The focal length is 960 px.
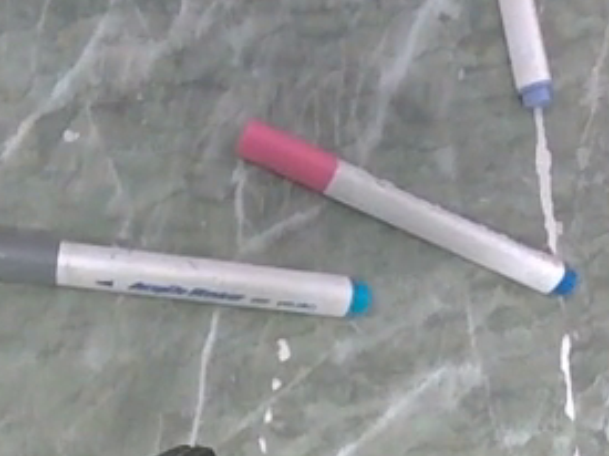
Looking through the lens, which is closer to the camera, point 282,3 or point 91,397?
point 91,397

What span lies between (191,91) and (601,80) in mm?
148

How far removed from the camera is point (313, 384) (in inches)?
12.34

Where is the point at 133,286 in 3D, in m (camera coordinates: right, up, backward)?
(-0.048, -0.018, -0.300)

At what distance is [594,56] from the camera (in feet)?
1.161

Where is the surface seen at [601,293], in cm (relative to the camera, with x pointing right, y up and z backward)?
(10.9, -2.3, -34.0)

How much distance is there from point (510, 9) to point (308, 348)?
0.138m

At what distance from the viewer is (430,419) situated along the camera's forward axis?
1.049ft

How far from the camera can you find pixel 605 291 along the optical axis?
340mm

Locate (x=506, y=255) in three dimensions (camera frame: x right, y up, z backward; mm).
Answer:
(69, -9, -323)

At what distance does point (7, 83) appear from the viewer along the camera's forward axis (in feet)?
1.017

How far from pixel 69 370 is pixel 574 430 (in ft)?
0.555

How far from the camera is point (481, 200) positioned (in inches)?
13.22

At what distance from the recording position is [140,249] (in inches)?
12.17

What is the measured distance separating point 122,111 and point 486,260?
0.123 m

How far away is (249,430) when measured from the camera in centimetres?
30.7

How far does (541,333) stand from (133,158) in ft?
0.481

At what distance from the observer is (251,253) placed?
1.038 ft

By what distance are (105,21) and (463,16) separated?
0.387 ft

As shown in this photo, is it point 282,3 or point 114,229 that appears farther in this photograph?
point 282,3
